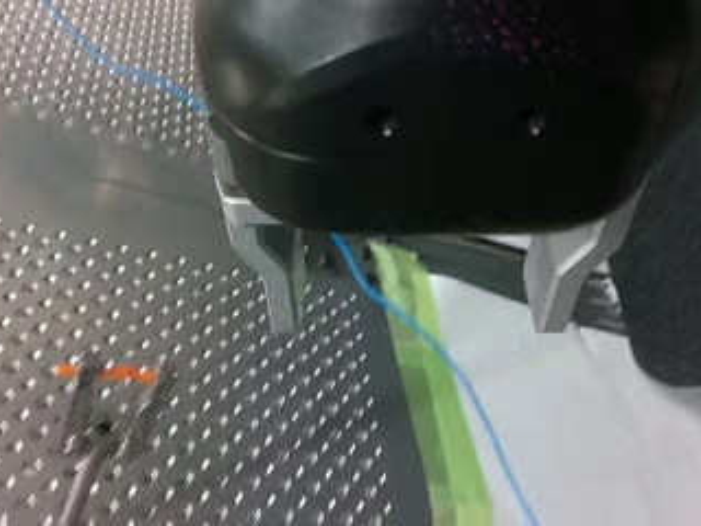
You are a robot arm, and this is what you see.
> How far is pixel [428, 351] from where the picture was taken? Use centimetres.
54.1
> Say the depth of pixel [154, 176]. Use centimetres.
53.8
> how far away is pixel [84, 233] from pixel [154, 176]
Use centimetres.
8.9
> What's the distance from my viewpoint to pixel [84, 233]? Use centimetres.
46.9
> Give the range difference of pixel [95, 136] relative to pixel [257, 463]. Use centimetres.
13.2
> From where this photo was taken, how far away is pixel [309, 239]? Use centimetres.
56.3
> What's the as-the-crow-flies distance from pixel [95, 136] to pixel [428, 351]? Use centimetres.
31.7
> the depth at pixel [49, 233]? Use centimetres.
45.6
